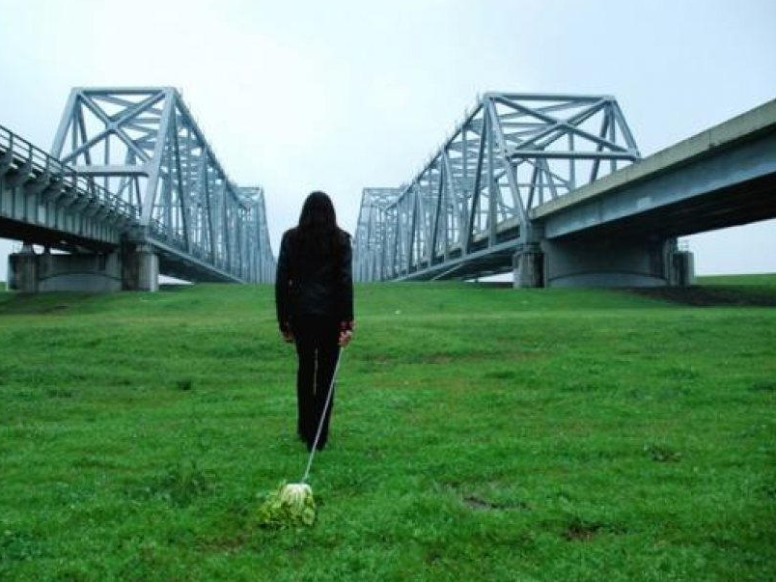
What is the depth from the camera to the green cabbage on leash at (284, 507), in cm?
444.9
